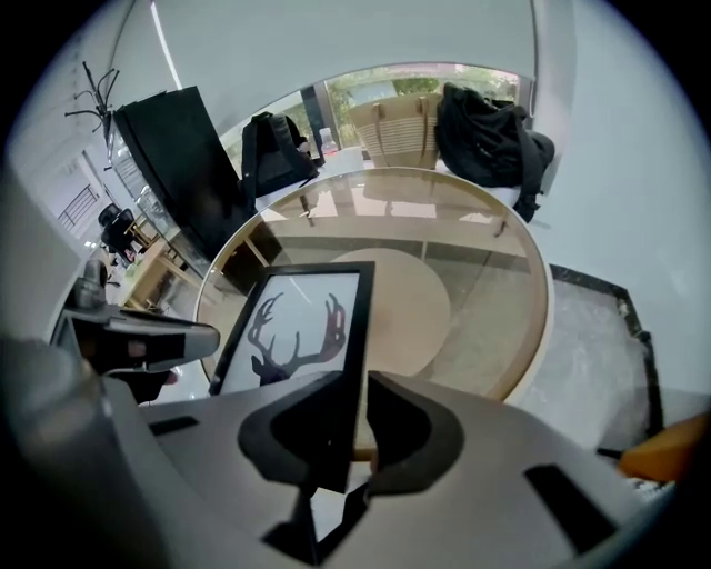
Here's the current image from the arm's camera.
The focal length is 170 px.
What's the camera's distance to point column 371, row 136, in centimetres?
Point column 371, row 136 sits about 46.6 centimetres away.

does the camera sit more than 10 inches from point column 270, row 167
yes

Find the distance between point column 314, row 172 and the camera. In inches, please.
Approximately 26.0 inches.

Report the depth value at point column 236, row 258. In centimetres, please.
Looks like 34.0 centimetres.

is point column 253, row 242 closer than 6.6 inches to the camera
no

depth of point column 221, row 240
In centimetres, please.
It's 62.7 centimetres away.

